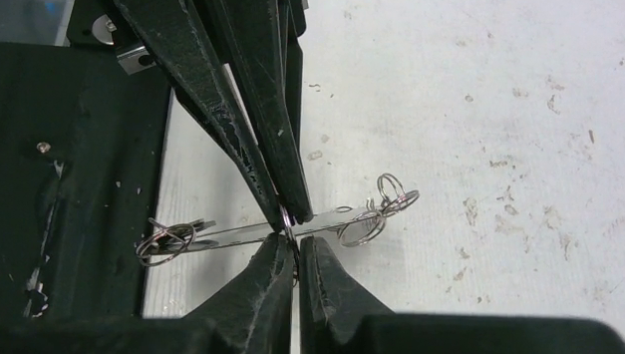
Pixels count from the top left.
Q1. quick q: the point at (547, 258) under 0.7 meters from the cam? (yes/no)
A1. Yes.

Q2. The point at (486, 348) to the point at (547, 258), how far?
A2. About 0.330 meters.

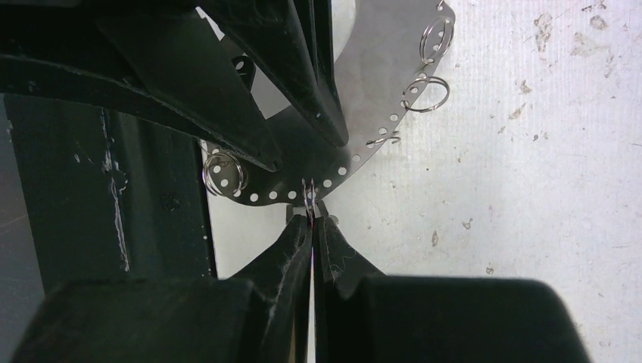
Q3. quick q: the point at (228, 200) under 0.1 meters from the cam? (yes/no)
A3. No.

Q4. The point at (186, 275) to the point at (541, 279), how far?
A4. About 0.253 meters.

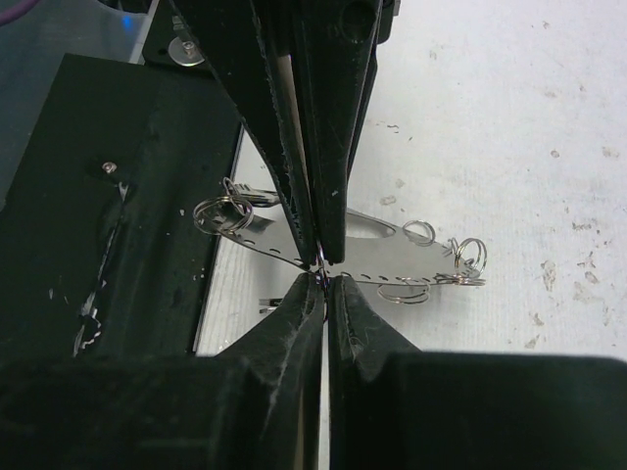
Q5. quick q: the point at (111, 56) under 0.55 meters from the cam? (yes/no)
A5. Yes.

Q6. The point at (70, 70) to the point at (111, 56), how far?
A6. About 0.030 meters.

